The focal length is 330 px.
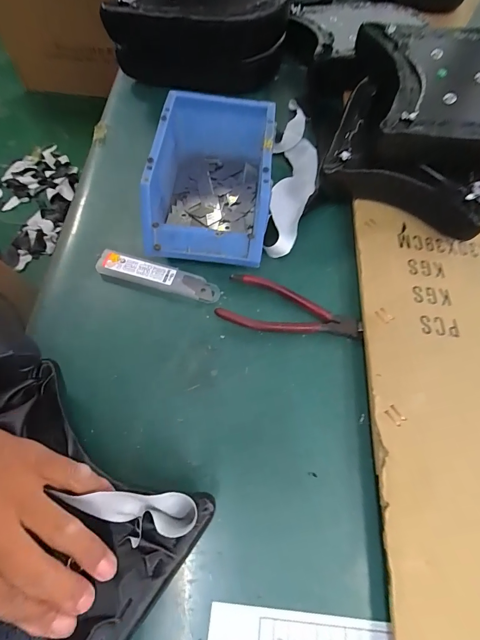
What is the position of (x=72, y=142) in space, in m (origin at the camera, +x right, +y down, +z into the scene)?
(-0.695, -0.737, 1.375)

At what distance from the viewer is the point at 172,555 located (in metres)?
0.213

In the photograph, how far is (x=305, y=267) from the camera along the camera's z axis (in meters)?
0.369

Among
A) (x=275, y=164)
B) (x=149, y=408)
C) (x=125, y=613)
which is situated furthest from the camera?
(x=275, y=164)

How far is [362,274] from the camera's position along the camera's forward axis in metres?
0.353

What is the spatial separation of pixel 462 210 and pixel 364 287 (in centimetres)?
12.6

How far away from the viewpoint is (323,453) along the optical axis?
0.930ft

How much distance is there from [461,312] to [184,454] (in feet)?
0.988

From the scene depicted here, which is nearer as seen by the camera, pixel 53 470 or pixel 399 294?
pixel 53 470

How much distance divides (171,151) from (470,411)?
39.9 cm

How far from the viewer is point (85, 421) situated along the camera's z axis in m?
0.288

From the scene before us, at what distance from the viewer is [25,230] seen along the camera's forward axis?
1.203m

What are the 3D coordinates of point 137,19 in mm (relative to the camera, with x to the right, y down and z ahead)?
(-126, -369, 408)

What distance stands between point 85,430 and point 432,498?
0.286 meters

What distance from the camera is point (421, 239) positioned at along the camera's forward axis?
1.217ft

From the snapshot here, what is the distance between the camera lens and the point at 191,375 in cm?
30.9

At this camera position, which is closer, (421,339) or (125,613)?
(125,613)

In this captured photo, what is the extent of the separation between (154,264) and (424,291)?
28.0 centimetres

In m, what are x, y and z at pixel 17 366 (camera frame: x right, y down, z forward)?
(-0.159, 0.033, 0.238)

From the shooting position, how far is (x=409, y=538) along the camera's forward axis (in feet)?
0.814

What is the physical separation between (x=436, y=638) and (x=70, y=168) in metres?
1.634

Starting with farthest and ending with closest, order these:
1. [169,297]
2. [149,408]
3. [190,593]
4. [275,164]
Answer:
[275,164] → [169,297] → [149,408] → [190,593]
